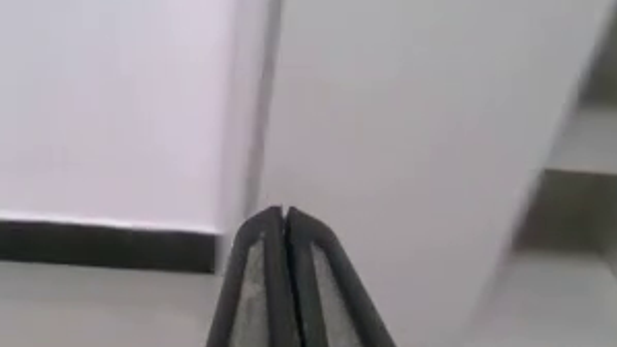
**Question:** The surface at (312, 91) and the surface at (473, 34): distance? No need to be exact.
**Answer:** 0.09 meters

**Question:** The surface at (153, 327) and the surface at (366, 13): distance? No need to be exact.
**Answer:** 0.37 meters

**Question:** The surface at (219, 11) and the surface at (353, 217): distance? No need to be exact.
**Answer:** 0.21 meters

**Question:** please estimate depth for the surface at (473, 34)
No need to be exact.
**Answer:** 0.37 meters

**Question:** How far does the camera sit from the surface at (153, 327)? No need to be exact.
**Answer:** 0.59 meters

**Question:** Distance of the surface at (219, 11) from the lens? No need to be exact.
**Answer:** 0.53 meters

